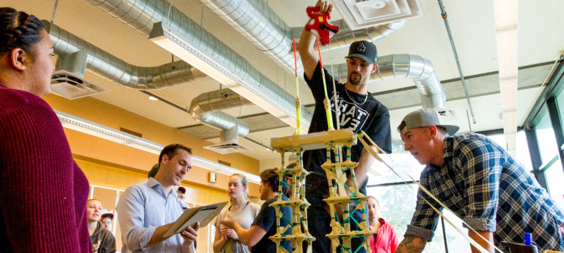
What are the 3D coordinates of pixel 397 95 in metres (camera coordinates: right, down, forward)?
(2.01, -0.53, 7.28)

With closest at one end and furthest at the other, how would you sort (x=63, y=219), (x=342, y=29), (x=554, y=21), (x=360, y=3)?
1. (x=63, y=219)
2. (x=360, y=3)
3. (x=342, y=29)
4. (x=554, y=21)

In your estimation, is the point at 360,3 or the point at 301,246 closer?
the point at 301,246

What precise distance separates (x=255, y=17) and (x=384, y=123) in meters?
2.28

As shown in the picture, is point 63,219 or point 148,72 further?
point 148,72

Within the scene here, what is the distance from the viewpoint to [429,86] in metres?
5.67

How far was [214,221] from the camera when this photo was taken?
30.3 feet

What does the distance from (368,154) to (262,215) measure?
1.34 m

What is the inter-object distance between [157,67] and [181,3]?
1.23m

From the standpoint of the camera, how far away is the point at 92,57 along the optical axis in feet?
15.8

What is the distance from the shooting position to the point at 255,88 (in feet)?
16.4

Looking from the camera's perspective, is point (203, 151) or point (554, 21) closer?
point (554, 21)

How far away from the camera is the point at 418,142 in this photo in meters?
2.01

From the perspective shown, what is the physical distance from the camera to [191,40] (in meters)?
3.79

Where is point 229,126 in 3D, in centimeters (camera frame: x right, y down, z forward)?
(-91, 0, 727)

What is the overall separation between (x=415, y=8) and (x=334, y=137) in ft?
9.26

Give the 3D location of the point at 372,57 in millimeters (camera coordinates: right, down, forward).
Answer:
(393, -301, 1807)

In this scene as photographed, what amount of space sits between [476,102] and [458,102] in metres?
0.34

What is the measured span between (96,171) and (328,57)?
4.47 m

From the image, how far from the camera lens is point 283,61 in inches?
180

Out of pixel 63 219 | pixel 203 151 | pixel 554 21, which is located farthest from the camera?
pixel 203 151

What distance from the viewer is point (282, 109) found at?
226 inches

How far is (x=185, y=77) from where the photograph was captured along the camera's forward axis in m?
5.39
